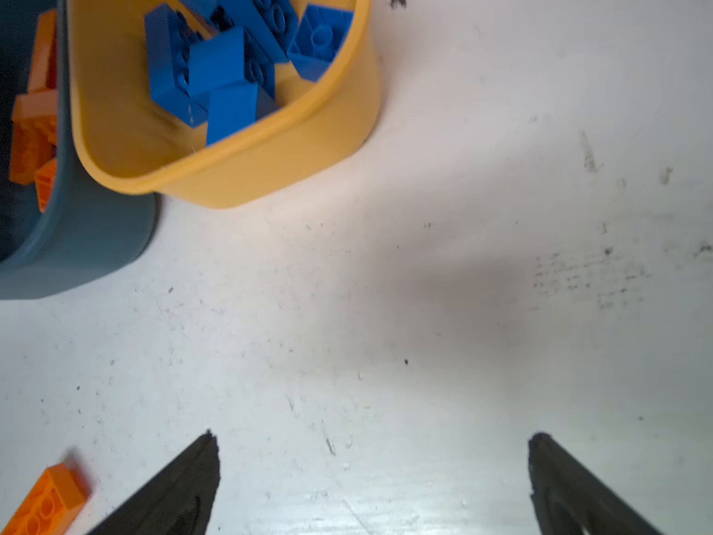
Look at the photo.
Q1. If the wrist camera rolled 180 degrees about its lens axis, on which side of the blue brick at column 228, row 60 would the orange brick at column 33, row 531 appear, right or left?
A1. right

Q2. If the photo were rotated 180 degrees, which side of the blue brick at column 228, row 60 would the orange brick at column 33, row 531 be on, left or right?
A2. right

